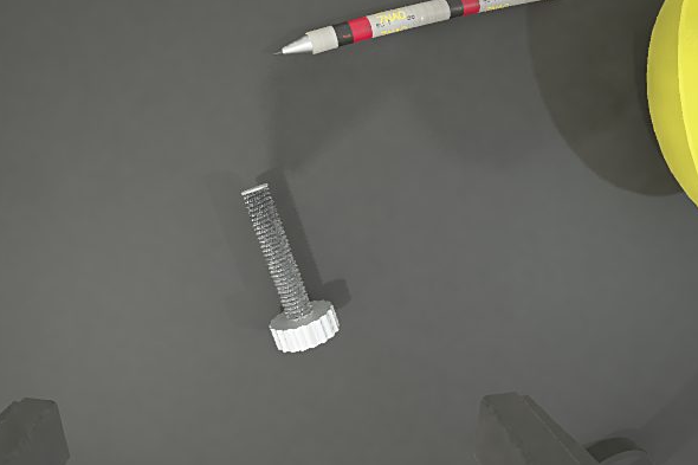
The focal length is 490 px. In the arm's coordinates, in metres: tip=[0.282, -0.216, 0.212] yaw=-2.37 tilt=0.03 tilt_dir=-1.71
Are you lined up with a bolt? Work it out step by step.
Bolt: pixel (299, 315)
Where the gripper would land: (268, 269)
Error right in the image: about 0.014 m
Error up in the image: about -0.015 m
Image right, in the arm's axes = (cos(yaw), sin(yaw)) = (cos(-2.37), sin(-2.37)) = (-0.717, -0.697)
Image up, in the arm's axes = (-sin(yaw), cos(yaw)) = (0.697, -0.717)
Move = error right * image right + error up * image up = 0.014 * (-0.717, -0.697) + (-0.015) * (0.697, -0.717) = (-0.020, 0.001) m
New position = tip + move = (0.282, -0.216) + (-0.020, 0.001) = (0.262, -0.215) m
Length of the move = sqrt((-0.020)^2 + 0.001^2) = 0.02002 m
Lined up (within 0.02 m)? 0.02002 >= 0.02, so no
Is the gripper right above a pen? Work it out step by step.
Pen: pixel (424, 14)
Where the gripper would land: (268, 269)
Error right in the image: about 0.069 m
Error up in the image: about 0.113 m
Image right, in the arm's axes = (cos(yaw), sin(yaw)) = (cos(-2.37), sin(-2.37)) = (-0.717, -0.697)
Image up, in the arm's axes = (-sin(yaw), cos(yaw)) = (0.697, -0.717)
Move = error right * image right + error up * image up = 0.069 * (-0.717, -0.697) + 0.113 * (0.697, -0.717) = (0.029, -0.129) m
New position = tip + move = (0.282, -0.216) + (0.029, -0.129) = (0.311, -0.345) m
Length of the move = sqrt(0.029^2 + (-0.129)^2) = 0.132 m
Lined up (within 0.02 m)? 0.132 >= 0.02, so no
